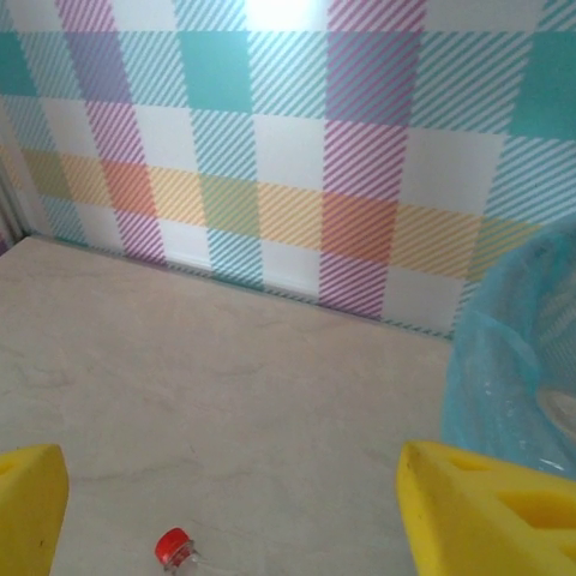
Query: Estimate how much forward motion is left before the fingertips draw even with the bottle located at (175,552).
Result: ~18.3 centimetres.
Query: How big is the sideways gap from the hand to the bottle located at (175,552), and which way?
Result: Left: 4.1 centimetres.
